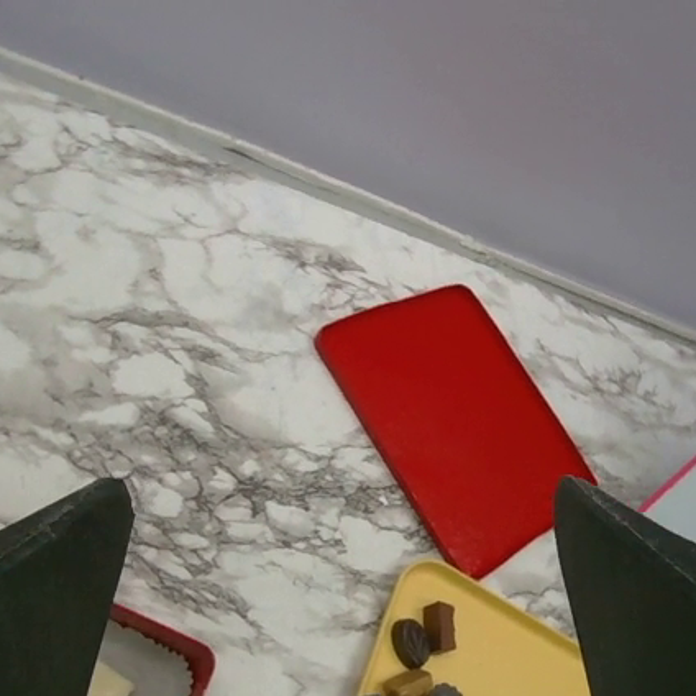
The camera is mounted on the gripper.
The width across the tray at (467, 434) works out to two hundred forty-seven millimetres.
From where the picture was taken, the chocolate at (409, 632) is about five hundred seven millimetres away.
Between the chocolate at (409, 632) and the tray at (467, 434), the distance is one hundred ninety-nine millimetres.
